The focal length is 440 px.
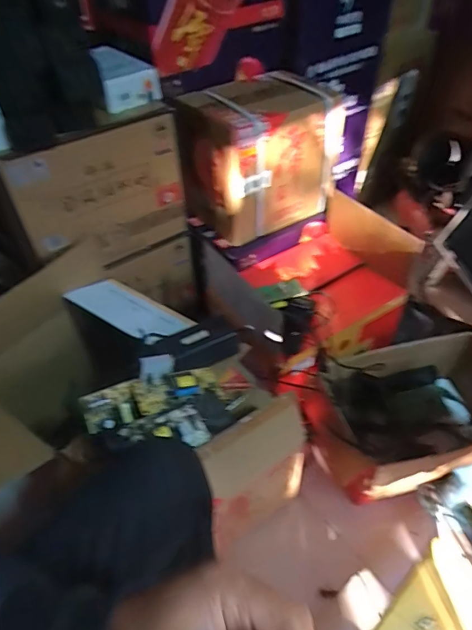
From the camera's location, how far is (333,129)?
1.020 meters

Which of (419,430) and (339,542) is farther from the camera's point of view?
(419,430)

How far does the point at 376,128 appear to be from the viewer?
145.9cm

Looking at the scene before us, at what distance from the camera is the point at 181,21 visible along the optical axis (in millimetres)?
912

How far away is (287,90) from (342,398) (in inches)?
28.81

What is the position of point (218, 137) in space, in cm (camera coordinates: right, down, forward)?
(-3.8, -39.1, 96.6)

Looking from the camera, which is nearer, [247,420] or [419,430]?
[247,420]

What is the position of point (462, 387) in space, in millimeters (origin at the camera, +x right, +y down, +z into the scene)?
(546, 176, 1046)

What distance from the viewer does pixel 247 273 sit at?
3.517 ft

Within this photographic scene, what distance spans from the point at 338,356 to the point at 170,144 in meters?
0.591

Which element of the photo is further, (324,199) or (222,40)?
(324,199)

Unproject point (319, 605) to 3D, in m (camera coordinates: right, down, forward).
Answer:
(0.161, 0.555, 0.829)

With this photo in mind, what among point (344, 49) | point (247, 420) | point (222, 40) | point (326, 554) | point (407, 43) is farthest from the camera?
point (407, 43)

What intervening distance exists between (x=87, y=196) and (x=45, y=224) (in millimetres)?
103

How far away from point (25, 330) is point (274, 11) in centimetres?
88.9

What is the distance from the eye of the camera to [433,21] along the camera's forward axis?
140.4cm

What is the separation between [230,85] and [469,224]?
690 mm

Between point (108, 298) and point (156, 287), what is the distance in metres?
0.250

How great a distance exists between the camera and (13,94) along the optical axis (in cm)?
73.3

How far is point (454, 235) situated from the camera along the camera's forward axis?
115.9 cm

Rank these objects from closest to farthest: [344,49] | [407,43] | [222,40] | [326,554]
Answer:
[326,554], [222,40], [344,49], [407,43]

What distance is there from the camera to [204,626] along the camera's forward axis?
0.224 meters

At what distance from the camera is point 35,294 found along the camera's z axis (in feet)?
2.848
